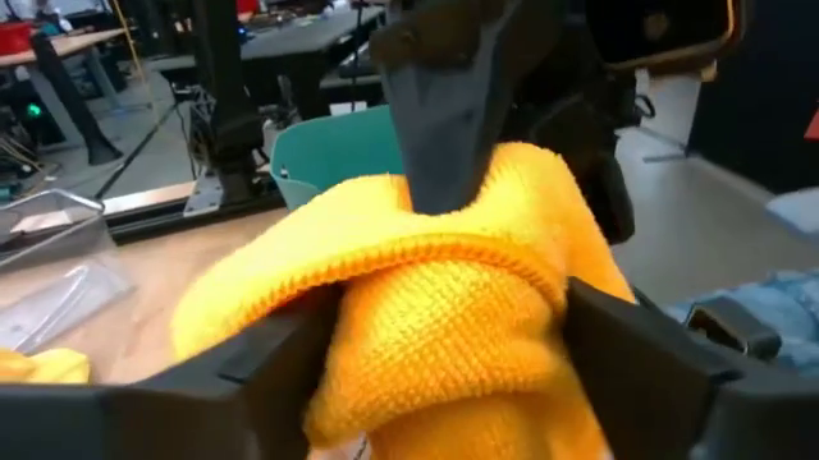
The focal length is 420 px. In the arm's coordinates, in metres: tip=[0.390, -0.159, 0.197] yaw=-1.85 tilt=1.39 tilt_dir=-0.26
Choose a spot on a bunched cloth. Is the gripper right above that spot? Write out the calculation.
Bunched cloth: at (448, 294)
Spot straight below the gripper: (451, 306)
Gap right in the picture ≈ -0.001 m
Gap up in the picture ≈ -0.022 m (measured in the arm's xy plane; from this camera angle, the point appears above the landing spot)
Picture right, in the arm's axes = (cos(yaw), sin(yaw)) = (cos(-1.85), sin(-1.85)) = (-0.276, -0.961)
Picture up, in the arm's axes = (-sin(yaw), cos(yaw)) = (0.961, -0.276)
Move = gap right × picture right + gap up × picture up = -0.001 × (-0.276, -0.961) + (-0.022) × (0.961, -0.276) = (-0.021, 0.007) m
New position = tip + move = (0.390, -0.159) + (-0.021, 0.007) = (0.369, -0.152) m
Distance to move = √((-0.021)² + 0.007²) = 0.022 m
Lined up (within 0.02 m)? 0.022 ≥ 0.02, so no
